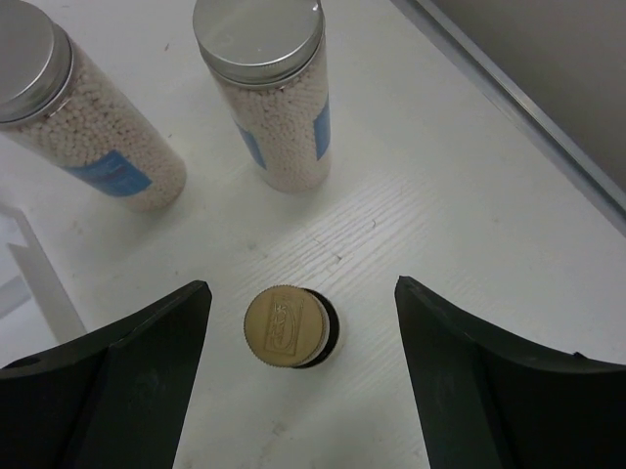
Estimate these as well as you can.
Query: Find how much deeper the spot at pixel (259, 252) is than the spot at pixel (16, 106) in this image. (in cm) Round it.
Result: 13
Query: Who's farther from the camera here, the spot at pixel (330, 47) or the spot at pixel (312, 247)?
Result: spot at pixel (330, 47)
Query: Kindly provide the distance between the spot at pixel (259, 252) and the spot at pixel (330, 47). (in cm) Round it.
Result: 19
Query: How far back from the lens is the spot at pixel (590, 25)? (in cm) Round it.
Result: 28
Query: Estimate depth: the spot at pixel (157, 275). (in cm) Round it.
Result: 29
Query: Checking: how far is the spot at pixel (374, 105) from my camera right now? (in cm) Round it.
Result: 32
